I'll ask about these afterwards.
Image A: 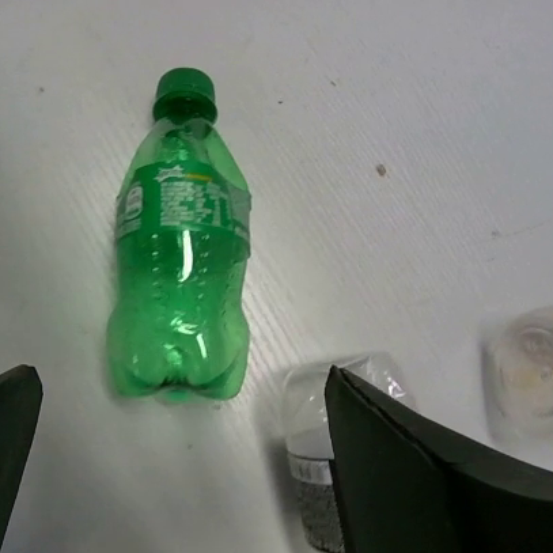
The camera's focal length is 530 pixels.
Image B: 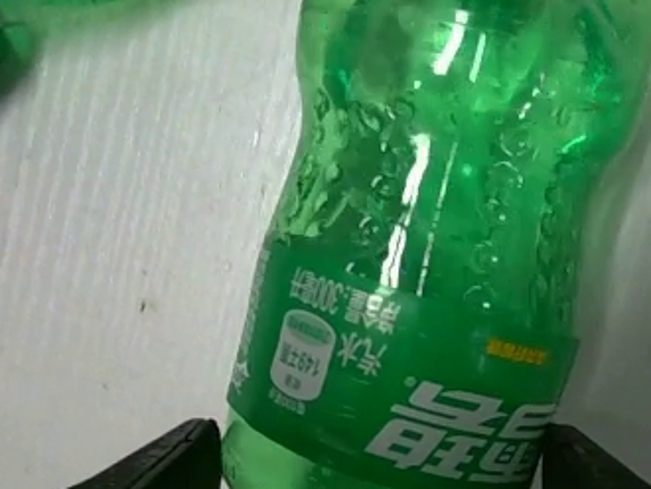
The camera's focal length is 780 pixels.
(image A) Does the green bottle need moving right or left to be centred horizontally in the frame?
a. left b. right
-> b.
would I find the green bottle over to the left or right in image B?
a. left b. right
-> b.
